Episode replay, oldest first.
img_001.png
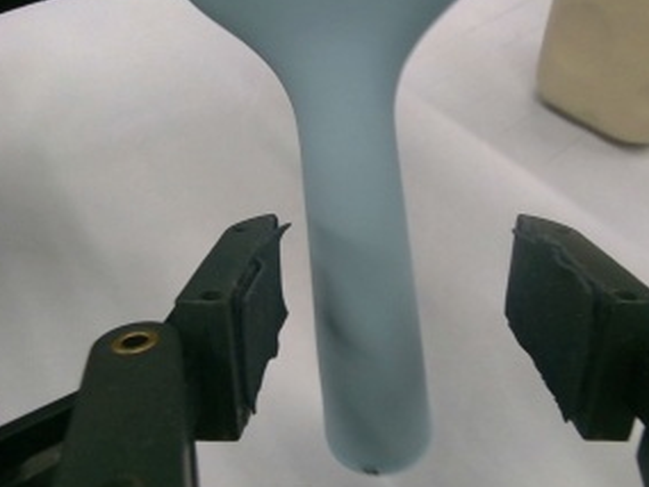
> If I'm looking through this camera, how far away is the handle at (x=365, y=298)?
4.8in
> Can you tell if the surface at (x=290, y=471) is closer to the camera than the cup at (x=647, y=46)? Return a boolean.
true
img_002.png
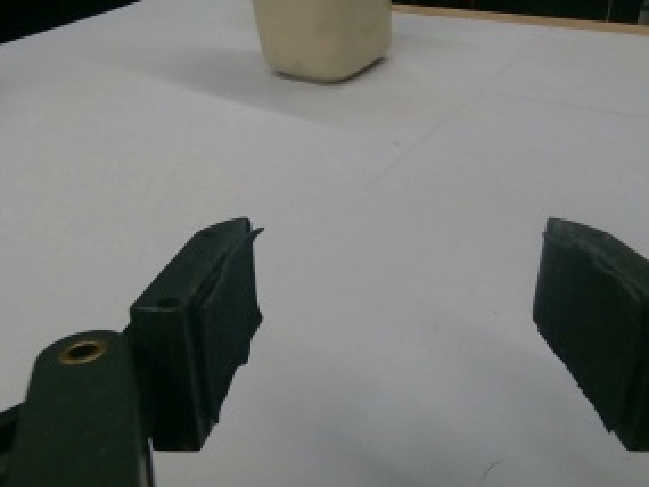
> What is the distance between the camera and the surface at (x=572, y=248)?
3.5in
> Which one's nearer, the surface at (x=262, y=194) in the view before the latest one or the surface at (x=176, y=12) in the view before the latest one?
the surface at (x=262, y=194) in the view before the latest one
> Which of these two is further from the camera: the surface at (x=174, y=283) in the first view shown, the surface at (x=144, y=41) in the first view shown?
the surface at (x=144, y=41) in the first view shown
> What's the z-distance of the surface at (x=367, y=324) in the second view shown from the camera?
6.8in
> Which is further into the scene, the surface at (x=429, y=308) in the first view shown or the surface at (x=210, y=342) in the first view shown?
the surface at (x=429, y=308) in the first view shown
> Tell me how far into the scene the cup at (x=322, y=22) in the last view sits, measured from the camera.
12.5in
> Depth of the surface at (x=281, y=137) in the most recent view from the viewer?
11.6in
